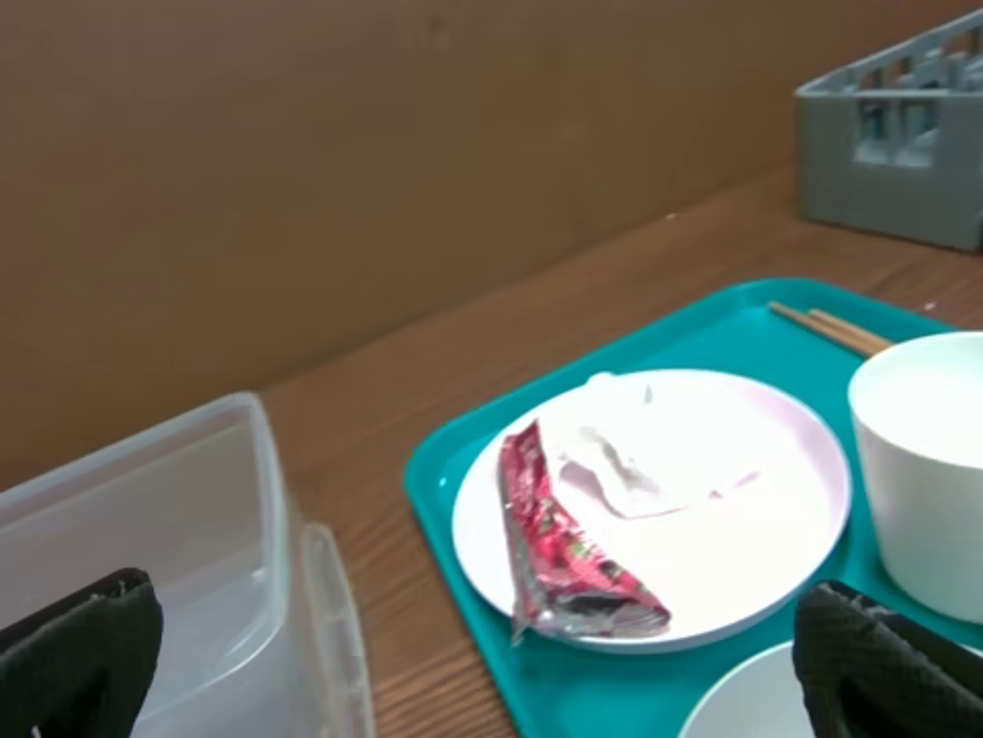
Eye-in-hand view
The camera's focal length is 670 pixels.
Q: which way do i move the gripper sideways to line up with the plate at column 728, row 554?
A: right
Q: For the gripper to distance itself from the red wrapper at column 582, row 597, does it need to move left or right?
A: left
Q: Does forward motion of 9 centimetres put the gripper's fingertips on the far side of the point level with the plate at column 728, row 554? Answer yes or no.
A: No
